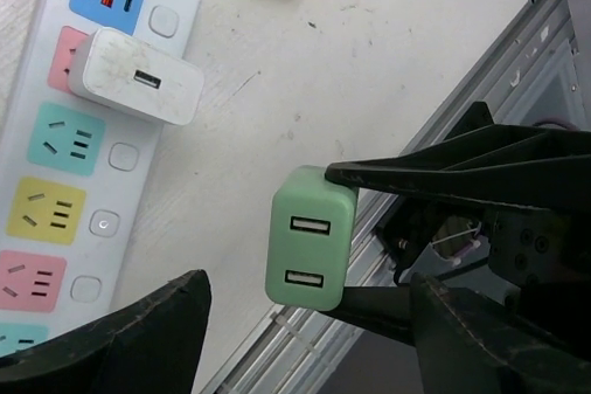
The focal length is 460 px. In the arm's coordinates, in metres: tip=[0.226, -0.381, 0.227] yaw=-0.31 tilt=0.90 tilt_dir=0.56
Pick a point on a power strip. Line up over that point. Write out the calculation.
Power strip: at (74, 157)
Where the gripper would land: (307, 282)
Error right in the picture ≈ -0.032 m
Error up in the picture ≈ 0.031 m
Picture right, in the arm's axes = (cos(yaw), sin(yaw)) = (cos(-0.31), sin(-0.31)) = (0.952, -0.305)
Picture up, in the arm's axes = (-sin(yaw), cos(yaw)) = (0.305, 0.952)
Move = error right * picture right + error up * picture up = -0.032 * (0.952, -0.305) + 0.031 * (0.305, 0.952) = (-0.021, 0.039) m
Target = tip + move = (0.226, -0.381) + (-0.021, 0.039) = (0.205, -0.342) m
Distance to move = sqrt((-0.021)^2 + 0.039^2) = 0.044 m
Lined up before moving (within 0.02 m)? 0.044 >= 0.02, so no
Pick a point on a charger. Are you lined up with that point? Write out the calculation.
Charger: at (118, 71)
Where the gripper would land: (307, 282)
Error right in the picture ≈ -0.019 m
Error up in the picture ≈ 0.073 m
Picture right, in the arm's axes = (cos(yaw), sin(yaw)) = (cos(-0.31), sin(-0.31)) = (0.952, -0.305)
Picture up, in the arm's axes = (-sin(yaw), cos(yaw)) = (0.305, 0.952)
Move = error right * picture right + error up * picture up = -0.019 * (0.952, -0.305) + 0.073 * (0.305, 0.952) = (0.004, 0.075) m
Target = tip + move = (0.226, -0.381) + (0.004, 0.075) = (0.230, -0.306) m
Distance to move = sqrt(0.004^2 + 0.075^2) = 0.075 m
Lined up (within 0.02 m)? 0.075 >= 0.02, so no
